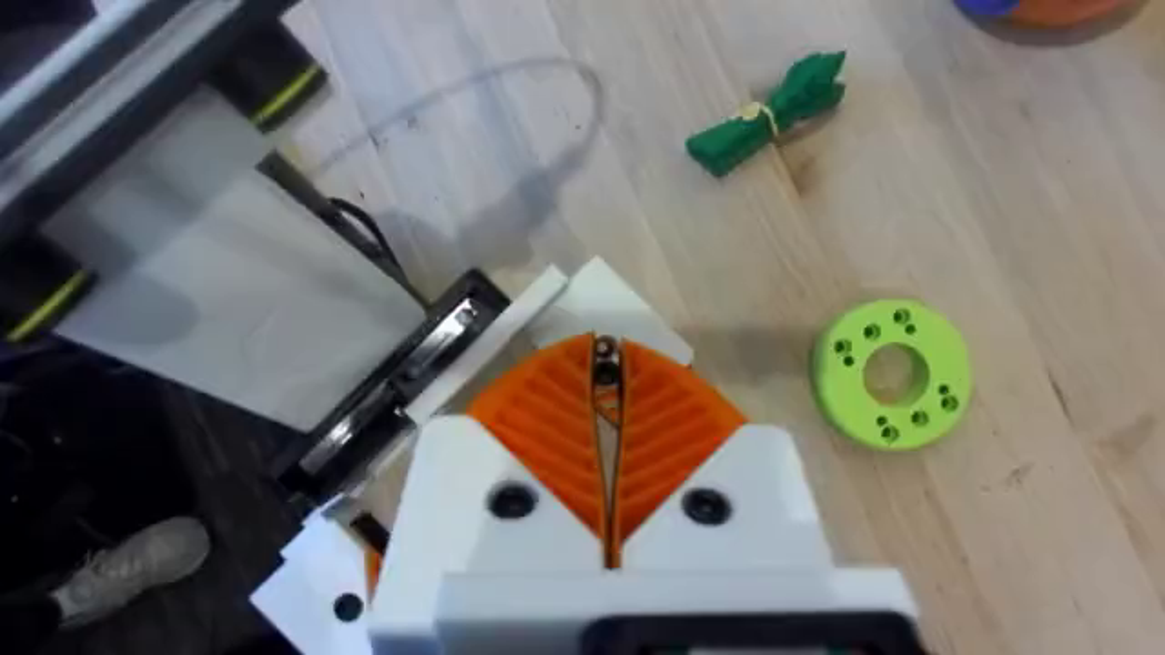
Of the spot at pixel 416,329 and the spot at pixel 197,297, the spot at pixel 416,329 is lower.
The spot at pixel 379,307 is 0.214 m above the table.
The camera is 0.420 m above the table.
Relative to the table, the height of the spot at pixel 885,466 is 0.000 m.
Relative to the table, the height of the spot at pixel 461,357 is 0.196 m.
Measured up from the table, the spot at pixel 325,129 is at 0.000 m.
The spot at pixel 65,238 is 0.291 m above the table.
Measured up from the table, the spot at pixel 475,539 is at 0.331 m.
